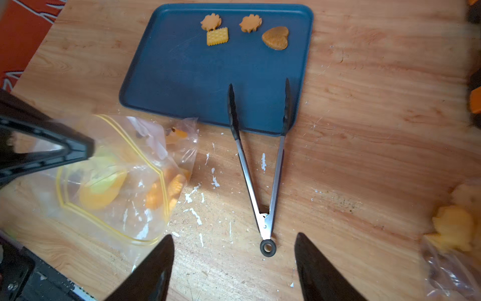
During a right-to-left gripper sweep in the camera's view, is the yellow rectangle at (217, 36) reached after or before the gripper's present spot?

after

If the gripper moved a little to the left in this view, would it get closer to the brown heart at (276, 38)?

no

